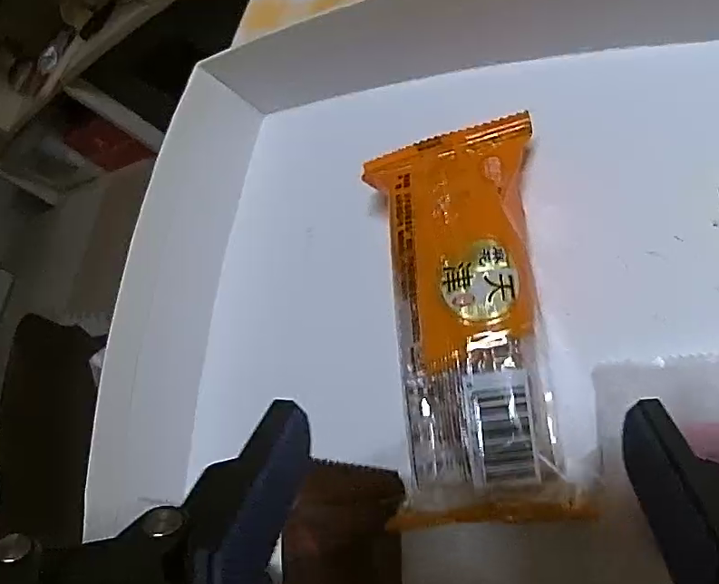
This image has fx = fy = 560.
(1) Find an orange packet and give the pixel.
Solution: x=465, y=303
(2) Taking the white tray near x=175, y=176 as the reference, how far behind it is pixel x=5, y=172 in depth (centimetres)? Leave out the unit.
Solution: 100.9
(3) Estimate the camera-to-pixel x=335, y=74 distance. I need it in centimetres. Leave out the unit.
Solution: 24.4
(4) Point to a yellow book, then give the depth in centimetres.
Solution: not found
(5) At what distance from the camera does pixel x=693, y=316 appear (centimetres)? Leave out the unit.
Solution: 14.3
